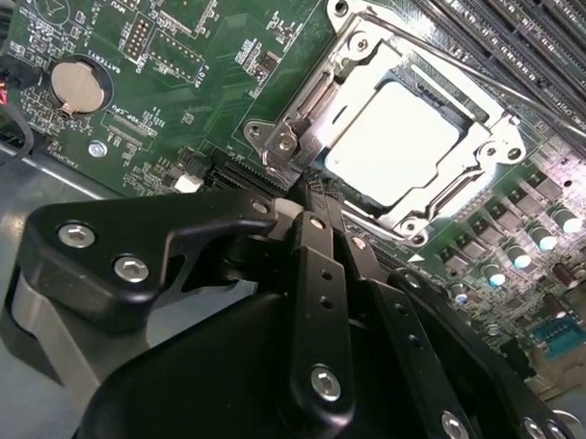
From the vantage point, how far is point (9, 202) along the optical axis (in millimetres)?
143

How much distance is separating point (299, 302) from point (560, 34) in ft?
0.444

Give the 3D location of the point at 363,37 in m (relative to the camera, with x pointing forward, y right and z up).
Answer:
(0.131, 0.024, 0.063)

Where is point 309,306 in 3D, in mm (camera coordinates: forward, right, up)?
(79, 3, -18)

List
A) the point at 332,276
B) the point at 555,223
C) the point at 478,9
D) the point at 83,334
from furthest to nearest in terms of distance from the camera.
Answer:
the point at 555,223, the point at 478,9, the point at 332,276, the point at 83,334

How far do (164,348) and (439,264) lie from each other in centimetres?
16.3

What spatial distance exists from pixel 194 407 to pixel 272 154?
0.116 metres

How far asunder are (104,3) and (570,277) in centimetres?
23.4

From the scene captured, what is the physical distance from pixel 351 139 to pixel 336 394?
4.27 inches

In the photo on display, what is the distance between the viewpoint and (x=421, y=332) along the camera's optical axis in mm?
89

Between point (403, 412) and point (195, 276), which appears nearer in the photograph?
point (403, 412)

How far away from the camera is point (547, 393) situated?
210 millimetres

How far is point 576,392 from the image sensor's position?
7.89 inches

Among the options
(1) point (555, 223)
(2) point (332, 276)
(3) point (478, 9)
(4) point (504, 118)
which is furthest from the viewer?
(1) point (555, 223)

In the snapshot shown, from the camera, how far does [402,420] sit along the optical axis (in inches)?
2.70

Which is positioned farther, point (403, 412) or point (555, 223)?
point (555, 223)

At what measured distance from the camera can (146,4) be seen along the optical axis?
13.3 centimetres

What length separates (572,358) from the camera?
0.684 feet

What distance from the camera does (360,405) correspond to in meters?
0.069

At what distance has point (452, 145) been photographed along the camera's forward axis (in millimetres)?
154

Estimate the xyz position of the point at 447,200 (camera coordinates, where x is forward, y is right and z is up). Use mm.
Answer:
(170, 68, 8)

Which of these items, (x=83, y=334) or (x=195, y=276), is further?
(x=195, y=276)
